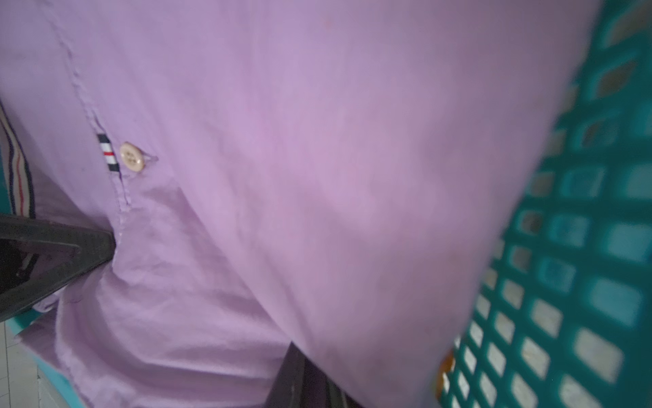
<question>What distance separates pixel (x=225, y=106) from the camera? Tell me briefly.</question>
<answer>Roughly 72 mm.</answer>
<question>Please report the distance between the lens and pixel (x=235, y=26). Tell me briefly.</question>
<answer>That's 63 mm.</answer>
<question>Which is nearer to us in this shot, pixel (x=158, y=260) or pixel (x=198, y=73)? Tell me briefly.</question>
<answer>Pixel (x=198, y=73).</answer>
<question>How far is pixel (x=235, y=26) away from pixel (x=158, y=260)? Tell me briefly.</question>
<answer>The distance is about 97 mm.</answer>
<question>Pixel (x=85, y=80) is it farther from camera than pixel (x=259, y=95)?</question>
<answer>yes</answer>
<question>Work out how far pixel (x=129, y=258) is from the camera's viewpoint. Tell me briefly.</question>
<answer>It's 113 mm away.</answer>
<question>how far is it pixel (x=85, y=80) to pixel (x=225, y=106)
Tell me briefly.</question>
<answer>75 mm or so.</answer>
